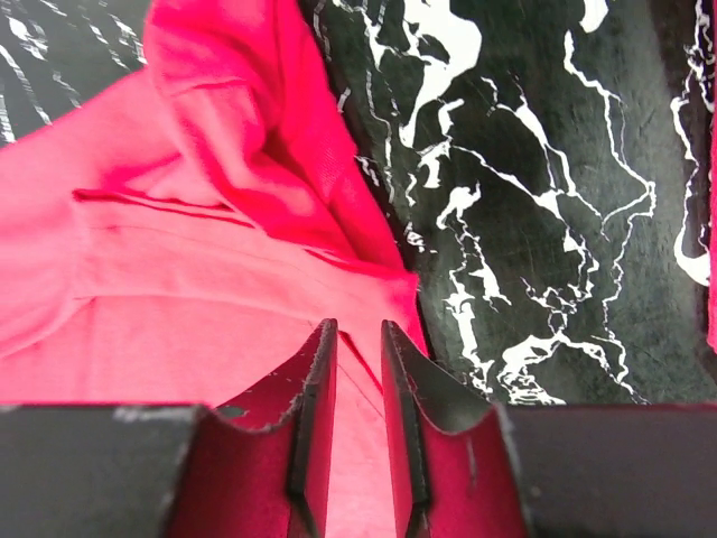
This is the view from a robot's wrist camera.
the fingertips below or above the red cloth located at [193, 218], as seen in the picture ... Below.
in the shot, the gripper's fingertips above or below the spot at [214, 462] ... Above.
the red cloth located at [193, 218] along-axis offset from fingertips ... 6.7 centimeters.
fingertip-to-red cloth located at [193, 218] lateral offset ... Left by 7.5 centimeters.
